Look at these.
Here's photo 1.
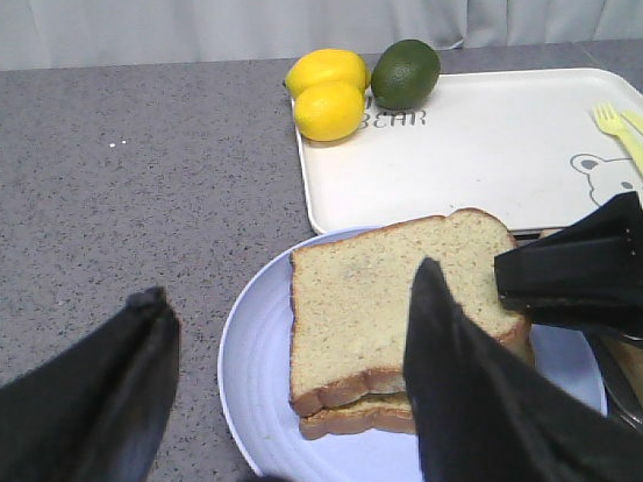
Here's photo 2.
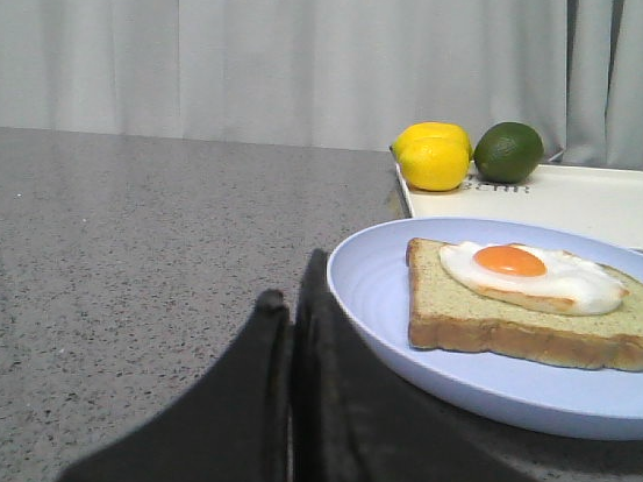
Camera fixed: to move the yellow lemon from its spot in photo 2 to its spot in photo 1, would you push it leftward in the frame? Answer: Yes.
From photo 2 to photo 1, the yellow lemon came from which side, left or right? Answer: Right.
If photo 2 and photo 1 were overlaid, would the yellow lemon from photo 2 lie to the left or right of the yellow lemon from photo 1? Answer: Right.
